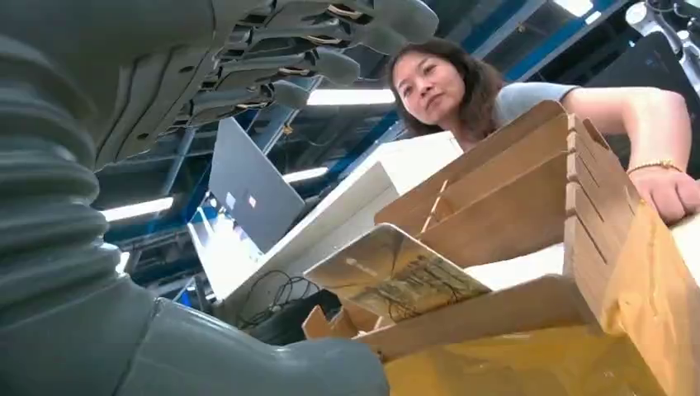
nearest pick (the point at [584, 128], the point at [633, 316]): the point at [633, 316]
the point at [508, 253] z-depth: 18.6 centimeters
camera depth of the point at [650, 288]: 13.4 centimeters
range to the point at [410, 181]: 47.6 centimeters
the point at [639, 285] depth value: 12.9 centimeters
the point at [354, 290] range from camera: 13.9 centimeters
